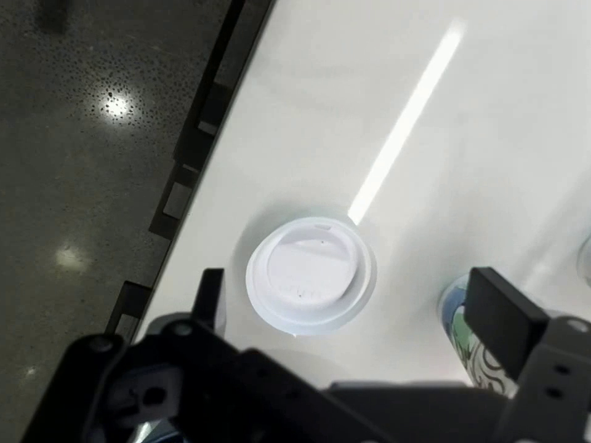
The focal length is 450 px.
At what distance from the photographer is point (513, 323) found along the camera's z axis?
5.33 inches

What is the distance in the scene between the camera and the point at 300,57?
0.920 feet

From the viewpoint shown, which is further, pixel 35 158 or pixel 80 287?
pixel 80 287

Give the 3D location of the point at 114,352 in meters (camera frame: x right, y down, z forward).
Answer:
(-0.042, 0.031, 0.102)

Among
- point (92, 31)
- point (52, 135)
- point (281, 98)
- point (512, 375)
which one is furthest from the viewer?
point (52, 135)

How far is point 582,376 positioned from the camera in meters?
0.093

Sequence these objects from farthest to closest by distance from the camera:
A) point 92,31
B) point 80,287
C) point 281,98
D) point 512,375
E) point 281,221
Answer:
point 80,287
point 92,31
point 281,221
point 281,98
point 512,375

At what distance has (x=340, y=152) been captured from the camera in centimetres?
30.6

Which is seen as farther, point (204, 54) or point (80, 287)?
point (80, 287)

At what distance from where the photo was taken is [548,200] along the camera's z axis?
33.8 cm

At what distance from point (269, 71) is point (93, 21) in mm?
968

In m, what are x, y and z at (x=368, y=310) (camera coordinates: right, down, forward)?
(0.056, 0.070, 0.357)

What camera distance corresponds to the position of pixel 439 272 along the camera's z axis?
0.351m

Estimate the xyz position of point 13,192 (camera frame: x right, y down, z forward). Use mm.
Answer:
(-759, -77, 1165)

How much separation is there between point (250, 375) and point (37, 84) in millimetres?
1227

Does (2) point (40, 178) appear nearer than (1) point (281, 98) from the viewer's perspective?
No

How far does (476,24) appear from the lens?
0.287 metres

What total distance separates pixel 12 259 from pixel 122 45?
2.236 ft

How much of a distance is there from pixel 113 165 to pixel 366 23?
103.7 centimetres

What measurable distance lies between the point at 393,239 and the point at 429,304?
0.218ft

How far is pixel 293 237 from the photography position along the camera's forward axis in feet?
1.055

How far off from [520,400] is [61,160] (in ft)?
4.152

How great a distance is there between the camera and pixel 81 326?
1336 mm
